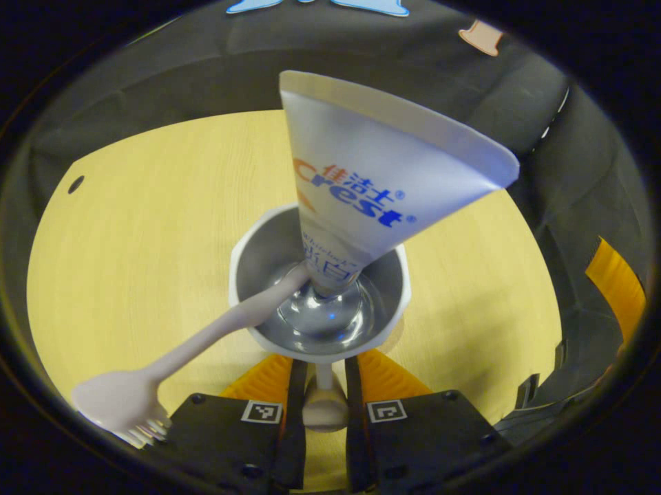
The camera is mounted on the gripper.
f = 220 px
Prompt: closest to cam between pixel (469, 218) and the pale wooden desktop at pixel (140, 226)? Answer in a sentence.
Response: The pale wooden desktop at pixel (140, 226) is closer.

